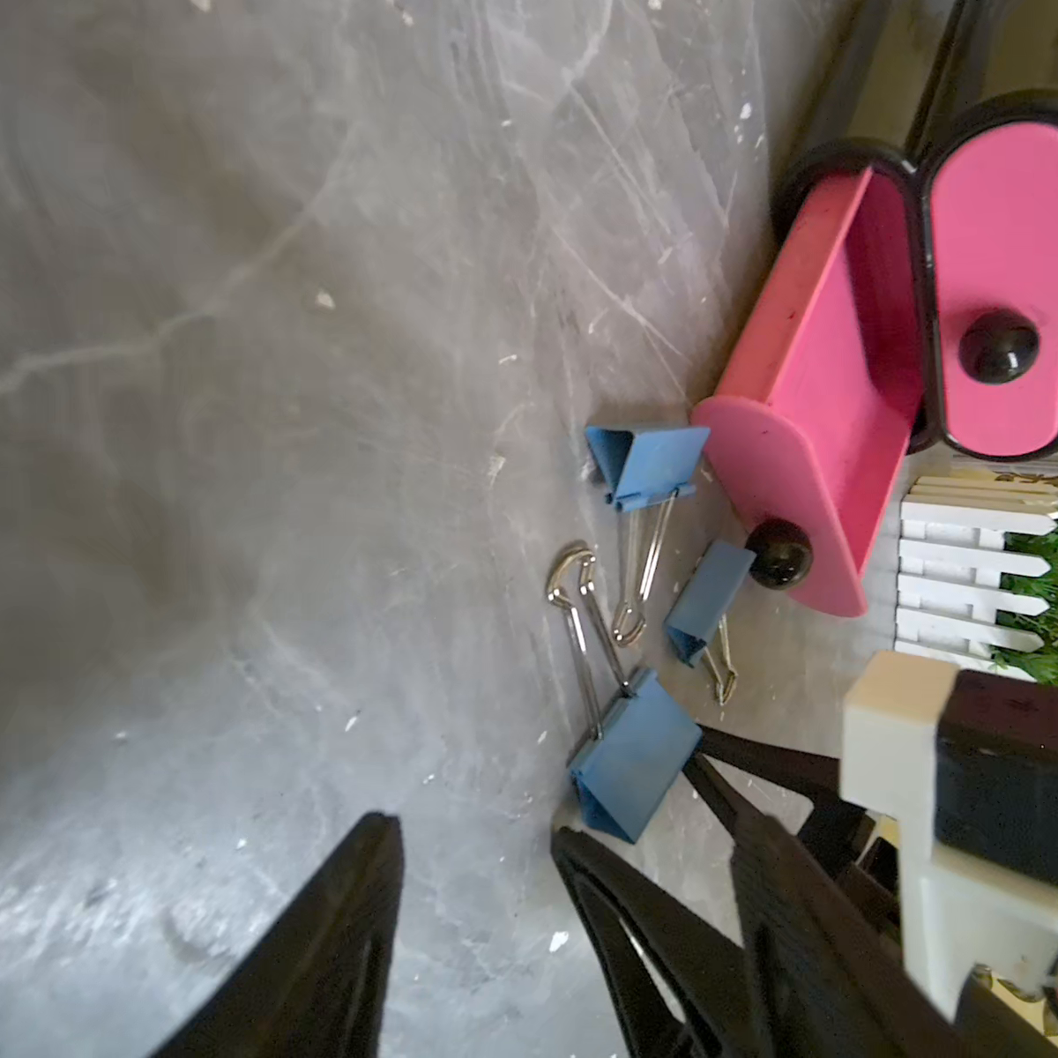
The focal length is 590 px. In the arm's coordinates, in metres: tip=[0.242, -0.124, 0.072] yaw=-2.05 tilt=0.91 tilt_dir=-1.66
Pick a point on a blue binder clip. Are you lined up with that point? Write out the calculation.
Blue binder clip: pixel (639, 743)
Spot straight below the gripper: (337, 711)
Gap right in the picture ≈ 0.109 m
Gap up in the picture ≈ -0.049 m
Picture right, in the arm's axes = (cos(yaw), sin(yaw)) = (cos(-2.05), sin(-2.05)) = (-0.461, -0.887)
Picture up, in the arm's axes = (-sin(yaw), cos(yaw)) = (0.887, -0.461)
Move = gap right × picture right + gap up × picture up = 0.109 × (-0.461, -0.887) + (-0.049) × (0.887, -0.461) = (-0.094, -0.074) m
Target = tip + move = (0.242, -0.124) + (-0.094, -0.074) = (0.148, -0.198) m
Distance to move = √((-0.094)² + (-0.074)²) = 0.120 m
Lined up (within 0.02 m)? 0.120 ≥ 0.02, so no
